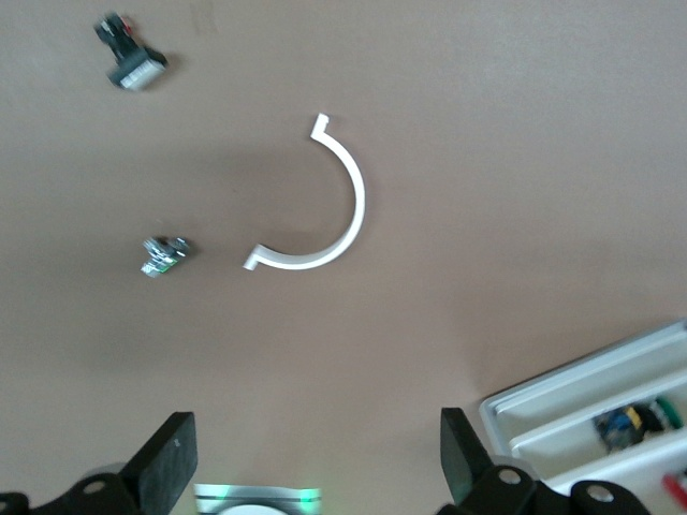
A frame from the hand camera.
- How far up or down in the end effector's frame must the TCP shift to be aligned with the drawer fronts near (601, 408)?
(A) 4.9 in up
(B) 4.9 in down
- B
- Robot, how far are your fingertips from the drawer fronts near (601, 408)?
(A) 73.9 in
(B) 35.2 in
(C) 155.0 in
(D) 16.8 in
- D
